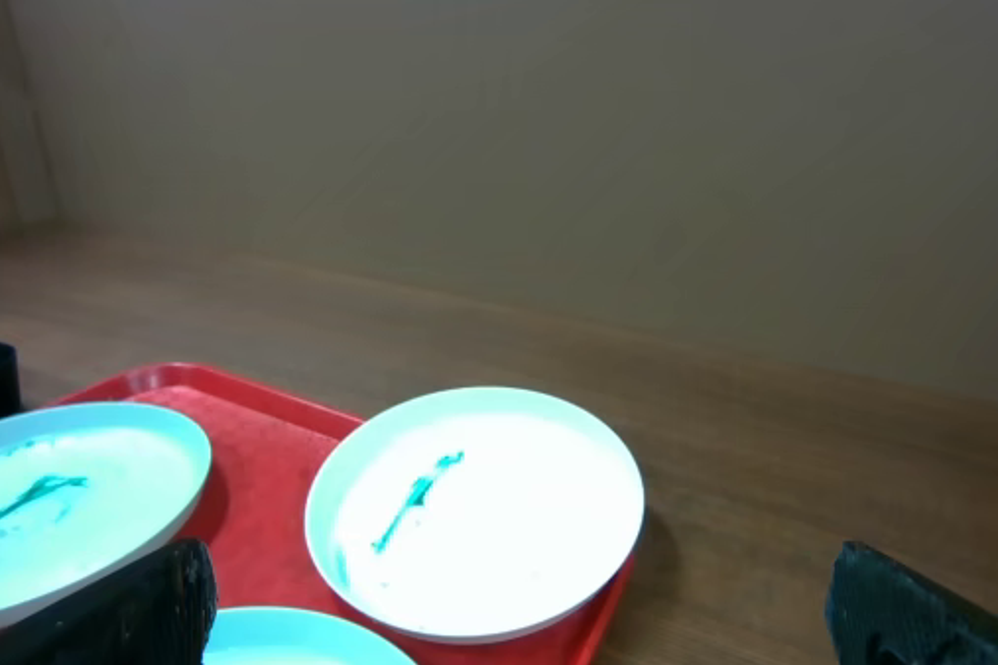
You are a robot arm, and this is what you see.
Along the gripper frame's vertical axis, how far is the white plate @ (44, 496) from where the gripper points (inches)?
Shift 6.8 inches down.
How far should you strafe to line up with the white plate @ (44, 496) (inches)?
That's 11.2 inches left.
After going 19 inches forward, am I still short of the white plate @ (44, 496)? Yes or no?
no
